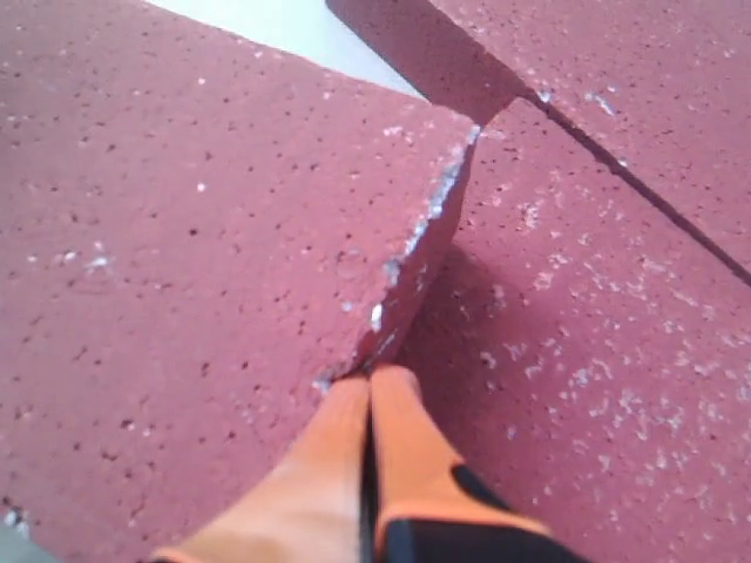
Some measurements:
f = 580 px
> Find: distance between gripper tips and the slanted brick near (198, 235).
54 mm
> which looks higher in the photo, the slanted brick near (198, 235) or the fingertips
the slanted brick near (198, 235)
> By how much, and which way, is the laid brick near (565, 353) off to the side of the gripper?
right: 61 mm
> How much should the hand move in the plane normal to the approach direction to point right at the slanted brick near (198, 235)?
left: 38 mm; up: 31 mm
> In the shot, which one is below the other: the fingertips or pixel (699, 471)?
pixel (699, 471)
